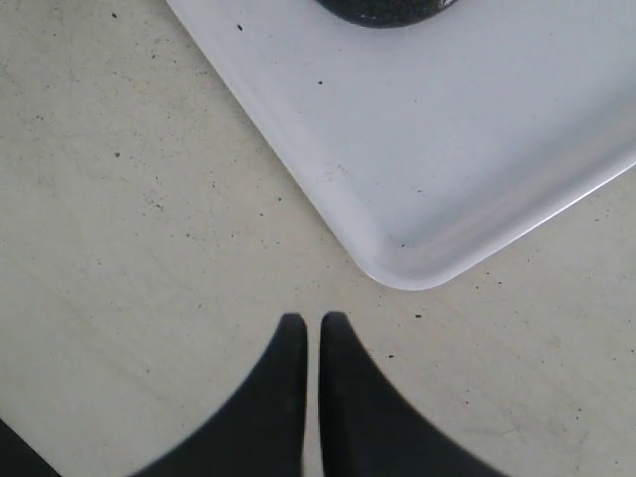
How far to go forward till I'm level with the tray at column 438, row 136 in centimeters?
=> 12.6 centimeters.
Looking down from my wrist, is the tray at column 438, row 136 off to my left? Write 1 for yes and 0 for no.
=> 0
